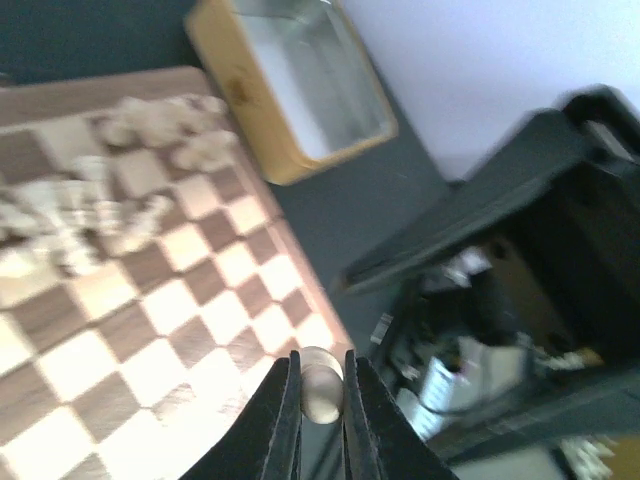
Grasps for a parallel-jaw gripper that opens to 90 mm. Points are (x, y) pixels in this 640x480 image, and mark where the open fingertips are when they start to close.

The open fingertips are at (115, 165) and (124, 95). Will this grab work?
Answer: Yes

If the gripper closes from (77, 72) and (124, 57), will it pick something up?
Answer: No

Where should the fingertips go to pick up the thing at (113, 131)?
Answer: [[115, 165], [116, 92]]

